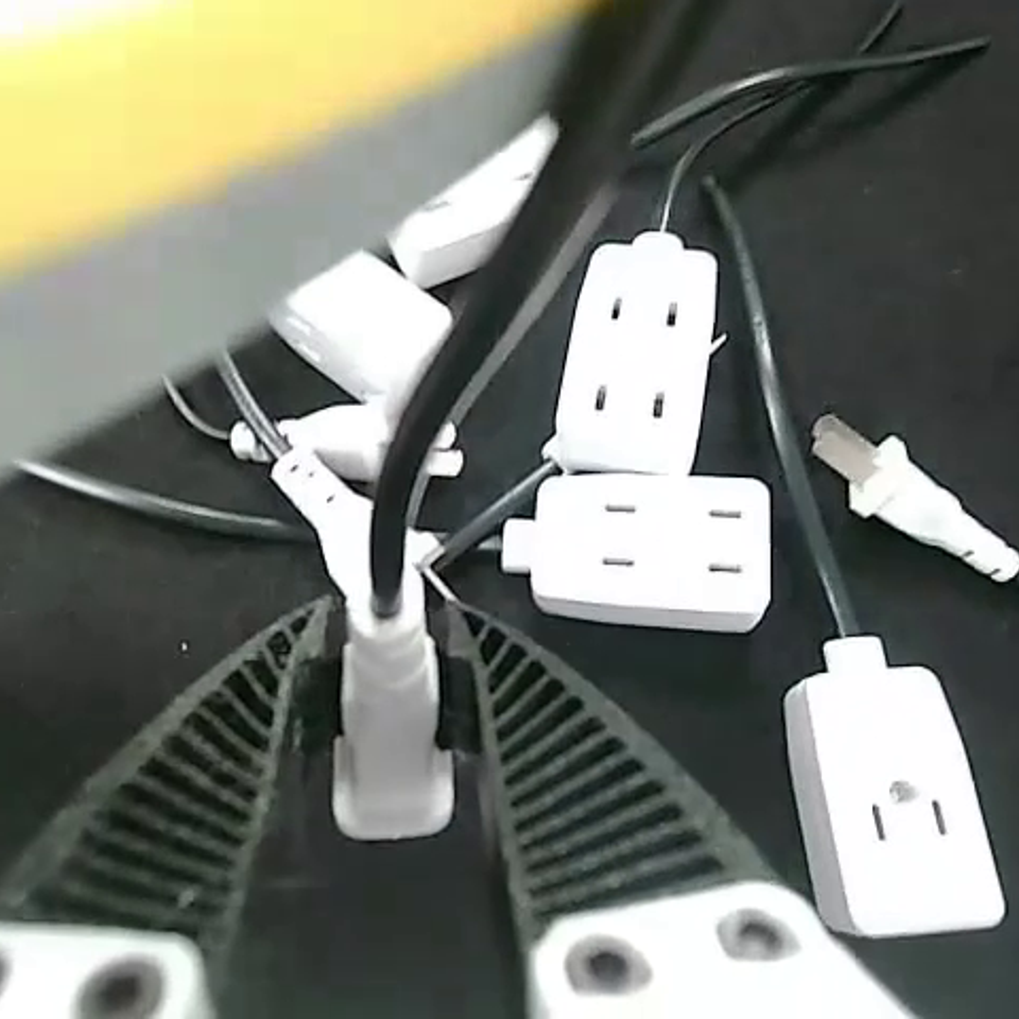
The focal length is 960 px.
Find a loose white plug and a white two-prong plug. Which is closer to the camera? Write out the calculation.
Loose white plug: pixel (911, 491), depth ≈ 21.3 cm
White two-prong plug: pixel (387, 748), depth ≈ 12.4 cm
Depths: 12.4 < 21.3
Closer to the camera: white two-prong plug
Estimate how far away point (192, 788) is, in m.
0.094
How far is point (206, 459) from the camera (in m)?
0.232
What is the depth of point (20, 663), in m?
0.215
